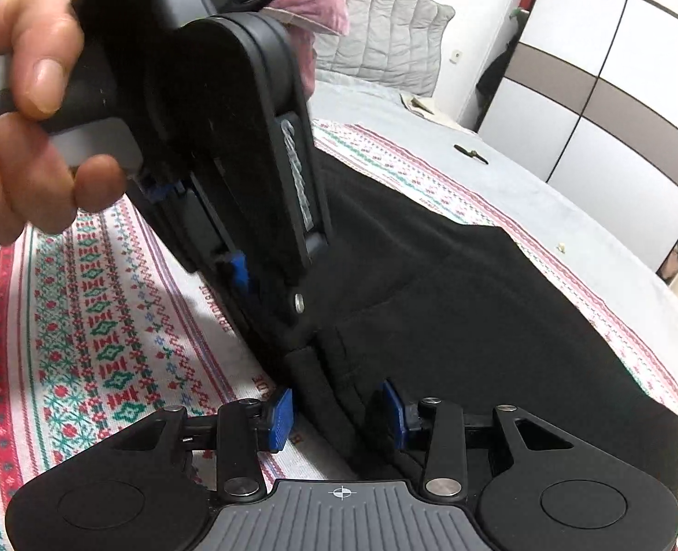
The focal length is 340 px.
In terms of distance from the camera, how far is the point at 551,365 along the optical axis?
0.19m

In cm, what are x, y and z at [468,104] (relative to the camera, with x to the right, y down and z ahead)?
(83.8, -115.2, 194.2)

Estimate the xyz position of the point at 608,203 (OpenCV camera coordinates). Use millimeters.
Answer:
(1445, -431, 1393)

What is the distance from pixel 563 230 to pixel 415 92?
1.13 meters

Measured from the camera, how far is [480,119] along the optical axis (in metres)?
1.96

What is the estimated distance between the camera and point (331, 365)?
15.0cm

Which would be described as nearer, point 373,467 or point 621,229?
point 373,467

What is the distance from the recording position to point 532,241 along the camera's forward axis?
46.3 centimetres

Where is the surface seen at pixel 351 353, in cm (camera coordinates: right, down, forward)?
(0.6, 3.8, 16.1)

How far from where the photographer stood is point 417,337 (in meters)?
0.18

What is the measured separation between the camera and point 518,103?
5.575 feet

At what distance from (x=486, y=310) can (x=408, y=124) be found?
2.915 ft

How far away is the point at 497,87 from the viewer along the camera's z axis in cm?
178.3

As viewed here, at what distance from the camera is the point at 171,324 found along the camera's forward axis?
0.17 m

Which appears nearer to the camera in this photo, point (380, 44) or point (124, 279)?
point (124, 279)

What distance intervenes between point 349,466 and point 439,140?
937 millimetres

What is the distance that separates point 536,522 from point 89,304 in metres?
0.21

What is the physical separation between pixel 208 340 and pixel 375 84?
55.89 inches

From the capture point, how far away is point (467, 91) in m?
1.85

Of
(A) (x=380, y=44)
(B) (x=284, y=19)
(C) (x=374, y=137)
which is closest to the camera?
(B) (x=284, y=19)

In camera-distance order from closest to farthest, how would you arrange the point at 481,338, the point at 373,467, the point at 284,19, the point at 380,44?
the point at 373,467
the point at 481,338
the point at 284,19
the point at 380,44

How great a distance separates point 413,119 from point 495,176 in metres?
0.46

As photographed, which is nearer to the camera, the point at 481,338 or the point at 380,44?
the point at 481,338
